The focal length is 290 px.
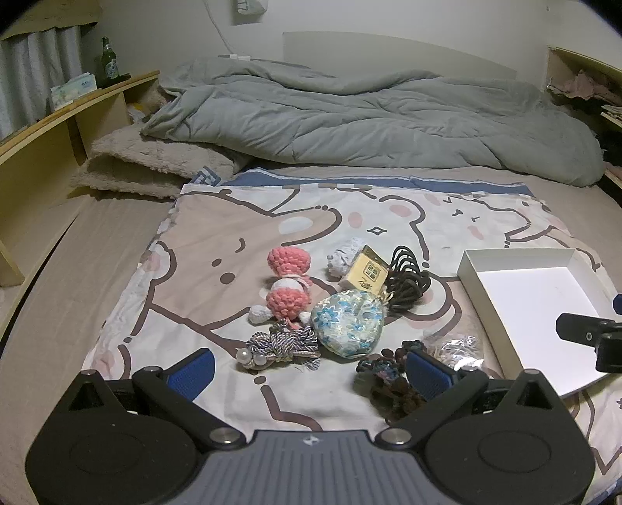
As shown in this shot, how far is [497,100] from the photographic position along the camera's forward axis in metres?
0.845

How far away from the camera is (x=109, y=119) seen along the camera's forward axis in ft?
2.469

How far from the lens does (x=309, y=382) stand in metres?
0.331

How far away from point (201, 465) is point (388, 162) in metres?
0.848

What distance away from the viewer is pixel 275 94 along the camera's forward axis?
0.771m

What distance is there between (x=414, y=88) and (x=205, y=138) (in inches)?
32.34

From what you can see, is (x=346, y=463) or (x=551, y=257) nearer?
(x=346, y=463)

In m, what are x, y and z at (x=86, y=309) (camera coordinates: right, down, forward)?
(-0.403, 0.047, 0.407)

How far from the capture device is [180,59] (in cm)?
89.9

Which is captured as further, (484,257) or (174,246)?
(174,246)

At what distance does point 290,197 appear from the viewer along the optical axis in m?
0.604

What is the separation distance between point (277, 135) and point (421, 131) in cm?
44.0

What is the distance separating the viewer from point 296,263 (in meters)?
0.404

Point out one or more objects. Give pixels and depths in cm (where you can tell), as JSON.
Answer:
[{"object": "wooden shelf", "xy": [78, 101]}, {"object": "cartoon bear sheet", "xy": [218, 233], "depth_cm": 53.4}, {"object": "rumpled grey duvet", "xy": [369, 112], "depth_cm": 80.7}, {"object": "small grey-white scrunchie", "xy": [344, 252], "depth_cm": 43.9}, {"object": "pink crochet doll", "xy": [288, 283], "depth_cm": 38.8}, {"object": "gold card charm", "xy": [366, 272], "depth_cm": 40.5}]

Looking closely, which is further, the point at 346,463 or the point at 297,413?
the point at 297,413

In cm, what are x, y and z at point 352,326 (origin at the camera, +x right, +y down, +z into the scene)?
(5.1, 5.3, 34.9)

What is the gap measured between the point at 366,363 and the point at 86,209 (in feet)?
2.644

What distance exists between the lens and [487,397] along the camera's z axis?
0.080 metres
